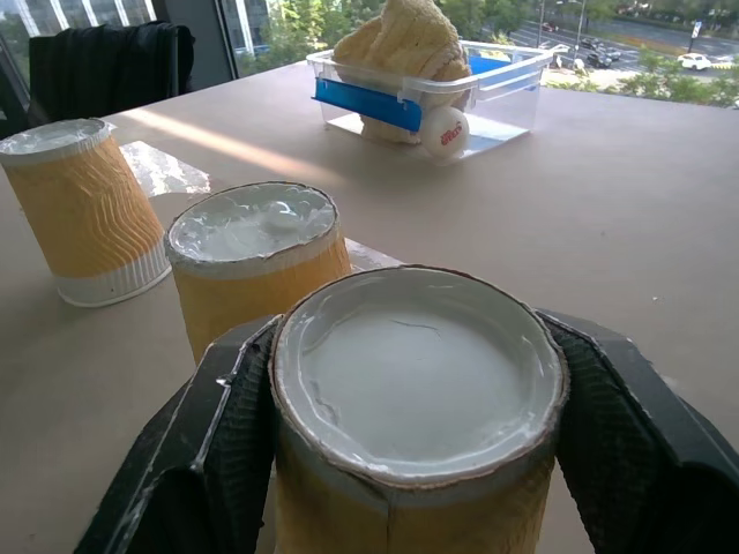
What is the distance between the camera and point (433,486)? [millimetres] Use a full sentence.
Along the camera's viewing axis, point (433,486) is 64 millimetres out.
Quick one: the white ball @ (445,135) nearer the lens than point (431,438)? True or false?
false
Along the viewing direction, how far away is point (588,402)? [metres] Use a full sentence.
The distance between the lens and point (588,402) is 0.075 metres.
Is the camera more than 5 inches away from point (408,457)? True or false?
false
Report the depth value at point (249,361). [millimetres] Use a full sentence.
The camera sees point (249,361) at a depth of 80 millimetres.
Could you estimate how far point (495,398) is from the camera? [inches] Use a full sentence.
Looking through the camera, point (495,398) is about 3.0 inches away.
